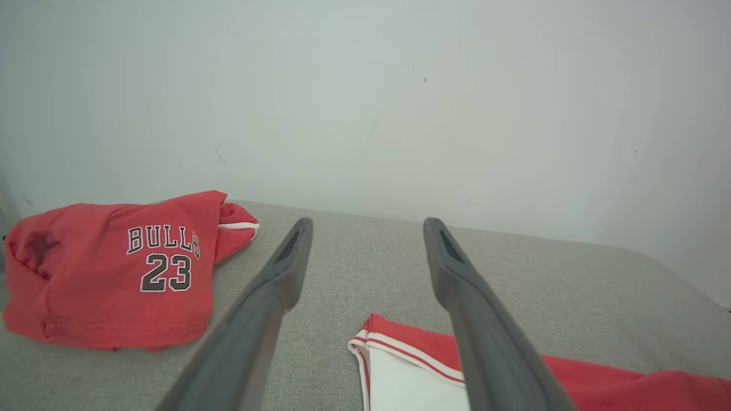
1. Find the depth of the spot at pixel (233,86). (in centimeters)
54.2 centimeters.
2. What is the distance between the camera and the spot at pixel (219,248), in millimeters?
316 millimeters.
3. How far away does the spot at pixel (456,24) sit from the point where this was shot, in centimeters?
51.2 centimeters.
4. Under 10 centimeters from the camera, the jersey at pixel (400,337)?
No.
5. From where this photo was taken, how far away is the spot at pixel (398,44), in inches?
20.6 inches.
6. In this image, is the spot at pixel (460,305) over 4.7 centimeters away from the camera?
Yes.
